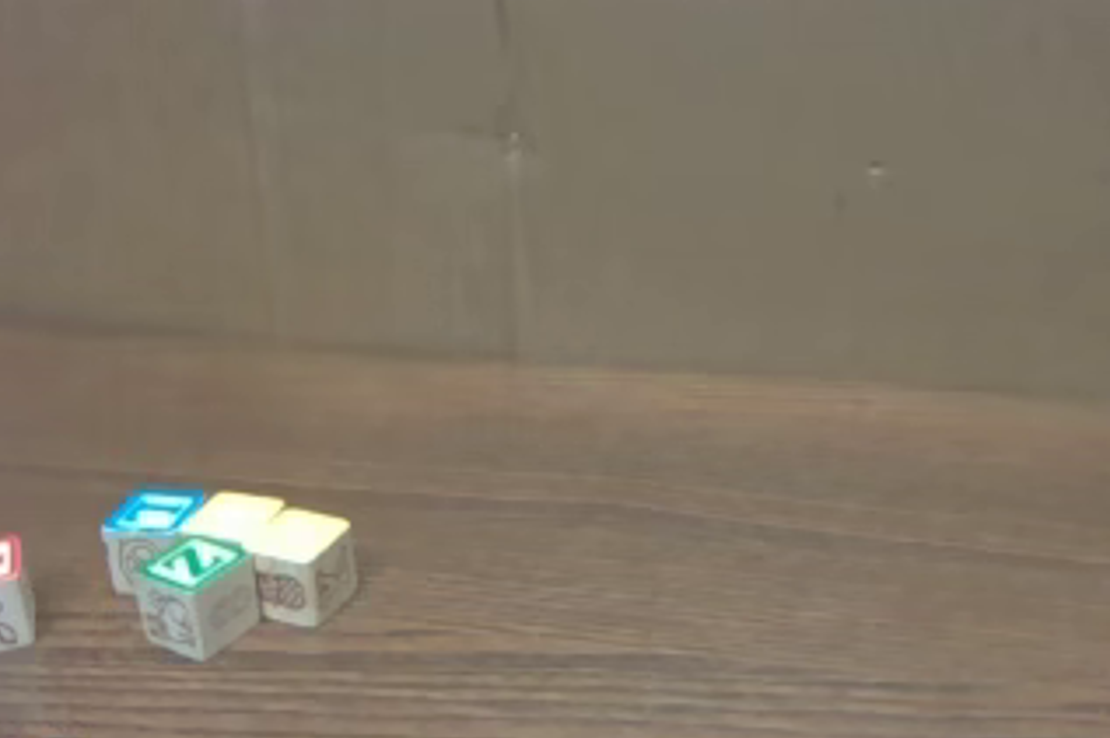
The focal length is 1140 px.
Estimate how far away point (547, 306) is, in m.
0.632
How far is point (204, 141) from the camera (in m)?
0.628
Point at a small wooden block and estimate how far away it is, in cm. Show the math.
Position in the image: (197, 603)
Edge pixels: (187, 540), (207, 658)
Size in the image = √((207 − 187)² + (658 − 540)²) = 120 px
Actual size ≈ 4.3 cm
Distance = focal length × actual size / size in the image = 1140 × 4.3 / 120 = 40.9 cm
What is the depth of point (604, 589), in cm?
44.5
